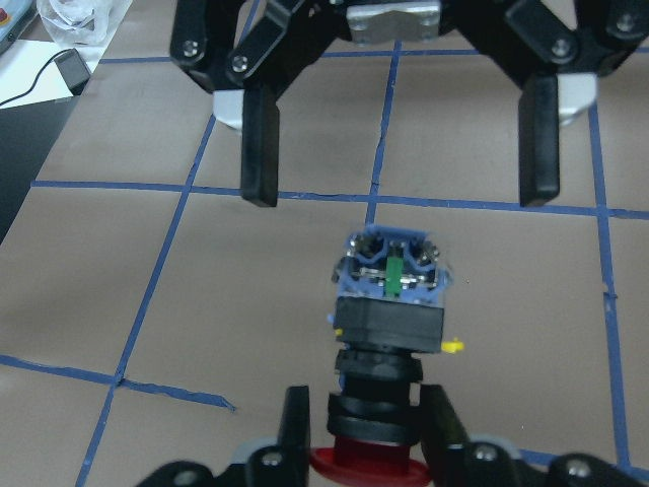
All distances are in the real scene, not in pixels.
**Question:** What is the Euclidean distance between the spot at <349, 323> and the spot at <568, 39>?
**Answer:** Roughly 106 millimetres in a straight line.

**Question:** Which one's further back, the spot at <566, 305> or the spot at <568, 39>?
**Answer:** The spot at <566, 305> is farther.

**Question:** How far is the spot at <96, 390> from me, looking through this camera?
**Answer:** Somewhere near 490 millimetres.

**Question:** Estimate depth: the spot at <113, 46>.
**Answer:** About 763 millimetres.

**Question:** Based on this photo, what's the distance between the spot at <566, 305> and the spot at <4, 395>?
**Answer:** About 591 millimetres.

**Question:** Which is closer: the spot at <4, 395>, the spot at <71, 117>?
**Answer:** The spot at <4, 395> is the nearer one.

**Question:** What depth would a depth sensor at the camera report for the spot at <349, 323>?
**Answer:** 137 millimetres, roughly.

